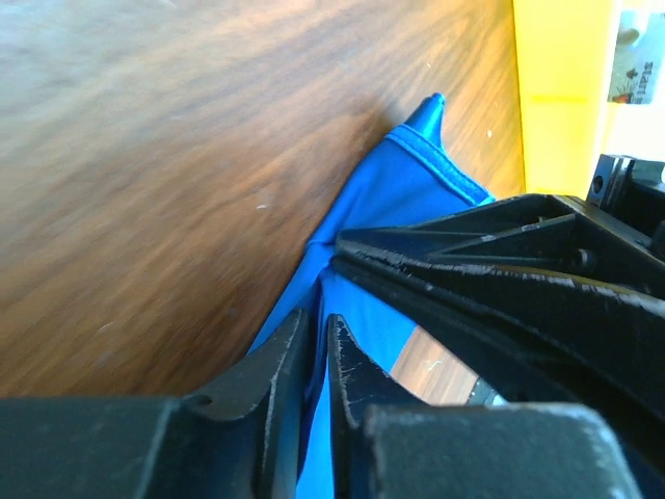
### Does the point at (x=155, y=37) sit beyond the 4 centimeters mark from the camera? Return a boolean.
True

### Which is at a greater distance from the camera, the point at (x=17, y=106) or the point at (x=397, y=414)? Reply in plain English.
The point at (x=17, y=106), I'd say.

### the depth at the point at (x=513, y=392)? No need to be exact. Reply in plain English.
I'd say 11 centimeters.

### what depth is the point at (x=387, y=396) at
No need to be exact. Reply in plain English.
I'd estimate 8 centimeters.

### At what distance from the camera does the point at (x=347, y=358) appear? No need to be exact. Reply in plain English.
10 centimeters or so.

### what depth is the point at (x=69, y=375) at
No need to be exact. Reply in plain English.
The camera is 9 centimeters from the point at (x=69, y=375).

